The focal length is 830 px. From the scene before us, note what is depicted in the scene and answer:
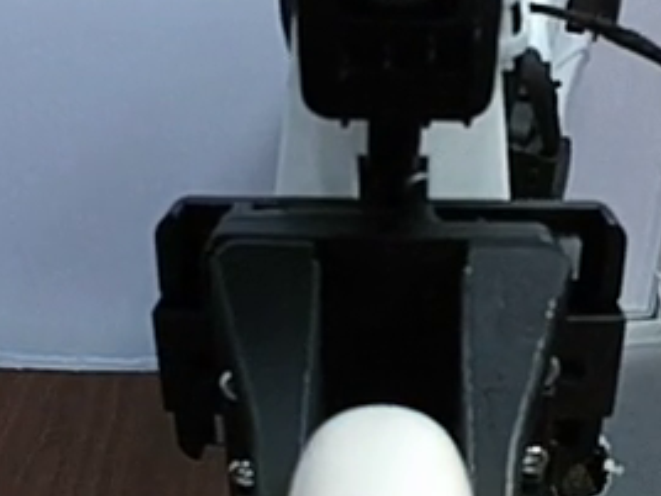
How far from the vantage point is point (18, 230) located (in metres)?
0.712

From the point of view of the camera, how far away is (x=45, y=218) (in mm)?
708

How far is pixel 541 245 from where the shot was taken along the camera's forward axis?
15.6cm

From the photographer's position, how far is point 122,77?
0.658 metres

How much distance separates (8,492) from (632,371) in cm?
53.4

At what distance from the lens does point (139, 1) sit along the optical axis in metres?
0.632

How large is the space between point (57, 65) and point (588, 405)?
0.578 metres

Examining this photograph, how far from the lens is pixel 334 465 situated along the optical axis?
0.312ft

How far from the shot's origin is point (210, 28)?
645 millimetres

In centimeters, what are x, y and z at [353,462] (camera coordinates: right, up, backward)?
(0.3, -2.5, -9.4)

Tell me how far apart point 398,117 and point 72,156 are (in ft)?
1.921

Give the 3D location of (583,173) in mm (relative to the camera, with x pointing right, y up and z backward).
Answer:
(230, 65, -728)

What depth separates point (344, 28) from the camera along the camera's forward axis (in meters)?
0.137

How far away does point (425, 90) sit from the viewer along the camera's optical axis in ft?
0.476

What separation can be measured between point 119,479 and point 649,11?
1.888 ft

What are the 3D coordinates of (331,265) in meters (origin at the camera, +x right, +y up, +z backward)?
(0.000, -0.003, -0.161)

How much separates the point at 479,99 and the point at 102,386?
23.89 inches

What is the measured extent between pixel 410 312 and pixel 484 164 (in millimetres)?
103
